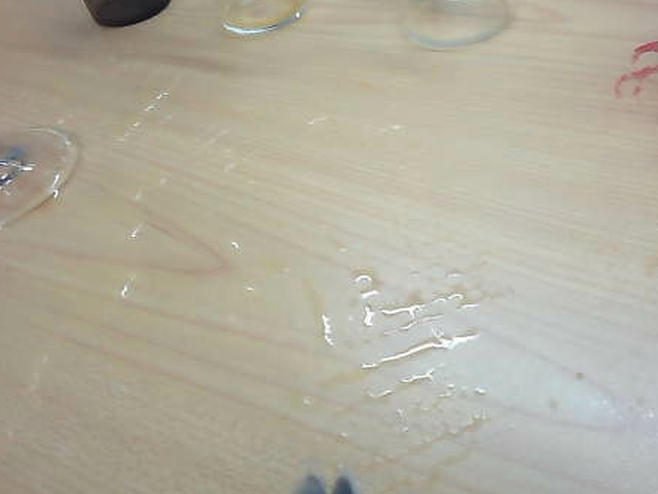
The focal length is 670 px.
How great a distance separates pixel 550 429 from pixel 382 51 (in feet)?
0.73

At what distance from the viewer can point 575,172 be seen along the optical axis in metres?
0.25

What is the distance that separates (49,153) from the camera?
33.6 cm

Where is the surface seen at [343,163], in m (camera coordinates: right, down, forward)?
(0.006, -0.036, 0.285)

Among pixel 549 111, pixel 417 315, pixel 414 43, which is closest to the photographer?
pixel 417 315

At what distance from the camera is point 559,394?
190 millimetres

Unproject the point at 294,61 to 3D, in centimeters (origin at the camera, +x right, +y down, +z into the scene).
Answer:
(-1.8, -9.7, 35.2)

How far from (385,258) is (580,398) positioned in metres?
0.08

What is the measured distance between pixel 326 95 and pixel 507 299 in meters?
0.15

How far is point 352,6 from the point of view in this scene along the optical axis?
0.38m

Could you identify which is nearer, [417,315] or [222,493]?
[222,493]

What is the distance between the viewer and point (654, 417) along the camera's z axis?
7.06 inches

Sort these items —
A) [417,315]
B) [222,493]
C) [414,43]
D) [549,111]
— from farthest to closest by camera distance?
1. [414,43]
2. [549,111]
3. [417,315]
4. [222,493]

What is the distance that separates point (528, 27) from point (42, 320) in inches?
10.07

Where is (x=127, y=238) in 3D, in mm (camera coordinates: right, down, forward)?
(-81, -3, 282)

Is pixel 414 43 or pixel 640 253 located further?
pixel 414 43

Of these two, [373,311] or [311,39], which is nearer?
[373,311]

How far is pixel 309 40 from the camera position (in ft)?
1.20

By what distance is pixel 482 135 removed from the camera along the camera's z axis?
0.911 feet

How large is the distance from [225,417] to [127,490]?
0.107 ft

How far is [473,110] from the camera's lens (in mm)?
291

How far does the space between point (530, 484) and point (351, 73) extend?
0.725 ft

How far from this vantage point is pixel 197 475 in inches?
7.91
